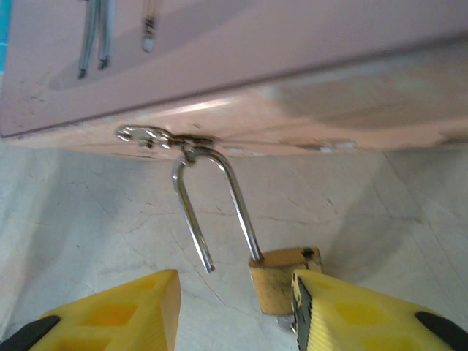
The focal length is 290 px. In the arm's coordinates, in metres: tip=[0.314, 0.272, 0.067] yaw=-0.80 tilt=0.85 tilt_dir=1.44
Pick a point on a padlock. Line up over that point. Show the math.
Padlock: at (279, 278)
Where the gripper would land: (276, 272)
Offset right in the image ≈ 0.001 m
Offset up in the image ≈ -0.002 m
Image right, in the arm's axes = (cos(yaw), sin(yaw)) = (cos(-0.80), sin(-0.80)) = (0.697, -0.717)
Image up, in the arm's axes = (-sin(yaw), cos(yaw)) = (0.717, 0.697)
Move = offset right · image right + offset up · image up = 0.001 · (0.697, -0.717) + (-0.002) · (0.717, 0.697) = (-0.001, -0.002) m
Goal = tip + move = (0.314, 0.272) + (-0.001, -0.002) = (0.313, 0.270) m
Length of the move = √((-0.001)² + (-0.002)²) = 0.002 m
Lined up to begin with (within 0.02 m)? 0.002 < 0.02, so yes
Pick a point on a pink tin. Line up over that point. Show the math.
Pink tin: at (292, 59)
Where the gripper would land: (276, 272)
Offset right in the image ≈ 0.037 m
Offset up in the image ≈ 0.049 m
Image right, in the arm's axes = (cos(yaw), sin(yaw)) = (cos(-0.80), sin(-0.80)) = (0.697, -0.717)
Image up, in the arm's axes = (-sin(yaw), cos(yaw)) = (0.717, 0.697)
Move = offset right · image right + offset up · image up = 0.037 · (0.697, -0.717) + 0.049 · (0.717, 0.697) = (0.061, 0.008) m
Goal = tip + move = (0.314, 0.272) + (0.061, 0.008) = (0.375, 0.280) m
Length of the move = √(0.061² + 0.008²) = 0.062 m
Lined up to begin with (within 0.02 m)? 0.062 ≥ 0.02, so no
